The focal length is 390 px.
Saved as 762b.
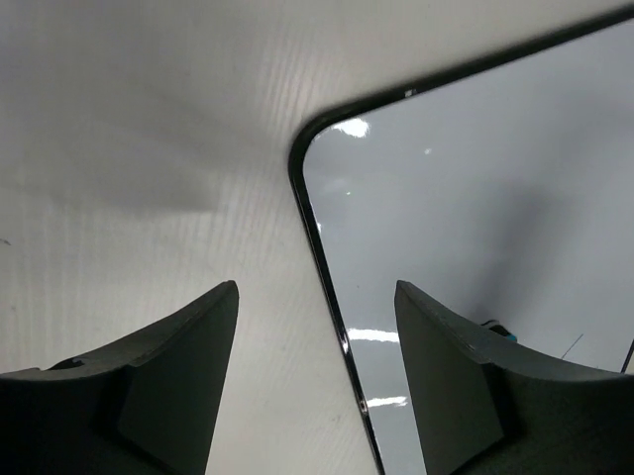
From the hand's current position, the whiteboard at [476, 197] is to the right.
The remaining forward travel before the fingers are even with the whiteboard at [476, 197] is 81 millimeters.
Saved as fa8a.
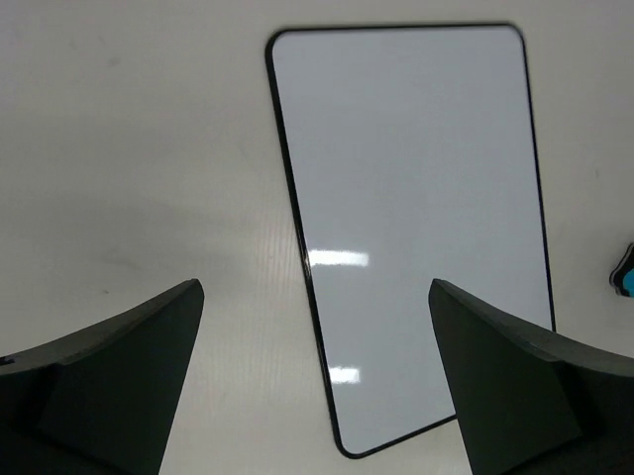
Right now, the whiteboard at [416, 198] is 271 millimeters from the gripper tips.
